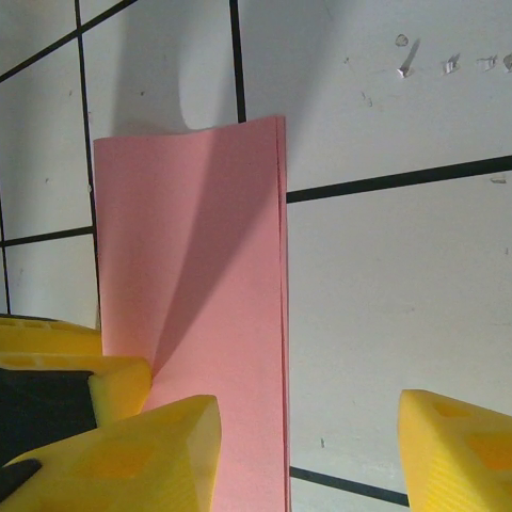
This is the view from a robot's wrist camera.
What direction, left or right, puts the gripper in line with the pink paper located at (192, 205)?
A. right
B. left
B
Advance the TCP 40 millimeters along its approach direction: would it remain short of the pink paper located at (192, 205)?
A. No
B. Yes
B
